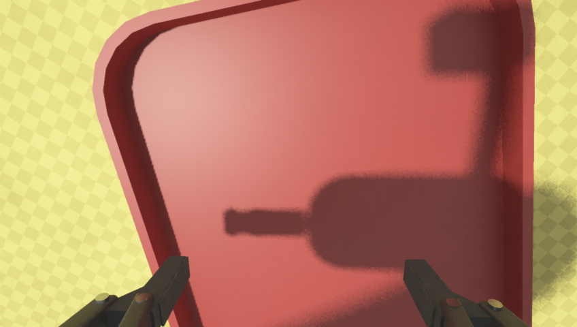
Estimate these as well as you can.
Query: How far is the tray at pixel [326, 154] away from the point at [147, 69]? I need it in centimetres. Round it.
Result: Approx. 11 cm
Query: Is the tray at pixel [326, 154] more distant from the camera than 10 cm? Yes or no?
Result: Yes
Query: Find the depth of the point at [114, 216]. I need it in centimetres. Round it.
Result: Approx. 20 cm
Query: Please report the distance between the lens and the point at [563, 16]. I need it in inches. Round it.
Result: Approx. 6 in
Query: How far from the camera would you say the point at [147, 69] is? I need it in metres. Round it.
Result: Approx. 0.17 m
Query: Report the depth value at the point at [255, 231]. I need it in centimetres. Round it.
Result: Approx. 20 cm
